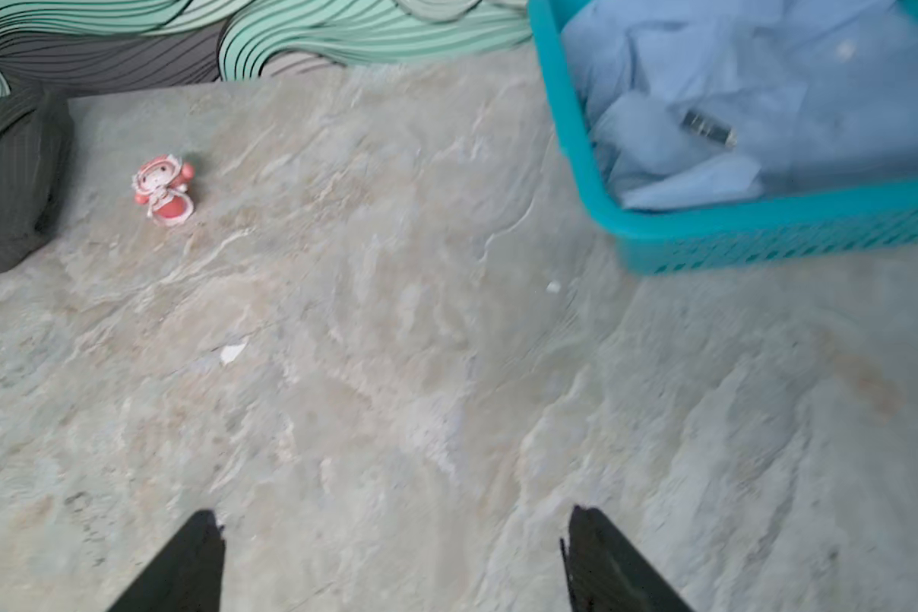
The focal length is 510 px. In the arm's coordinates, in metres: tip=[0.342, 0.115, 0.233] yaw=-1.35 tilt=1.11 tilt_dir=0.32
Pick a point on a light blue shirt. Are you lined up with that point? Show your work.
Light blue shirt: pixel (788, 71)
Where the gripper would land, going straight down: (472, 609)
Offset right in the image ≈ 0.262 m
Offset up in the image ≈ 0.294 m
Image right, in the arm's axes = (cos(yaw), sin(yaw)) = (cos(-1.35), sin(-1.35)) = (0.219, -0.976)
Image up, in the arm's axes = (-sin(yaw), cos(yaw)) = (0.976, 0.219)
Move = offset right × image right + offset up × image up = 0.262 × (0.219, -0.976) + 0.294 × (0.976, 0.219) = (0.344, -0.191) m
Goal = tip + move = (0.342, 0.115) + (0.344, -0.191) = (0.686, -0.076) m
Length of the move = √(0.344² + (-0.191)²) = 0.393 m
Lined up (within 0.02 m)? 0.393 ≥ 0.02, so no
